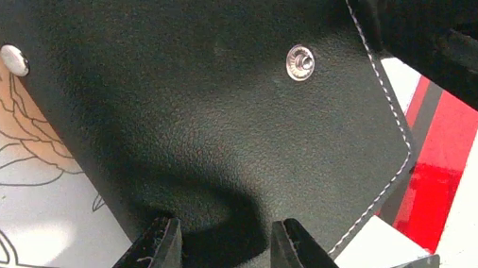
End effector frame, image vertical: up or down toward the black card holder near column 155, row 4?
Options: up | down
up

Lateral offset direction of the black card holder relative to the TCP: left or right?
Options: right | left
left

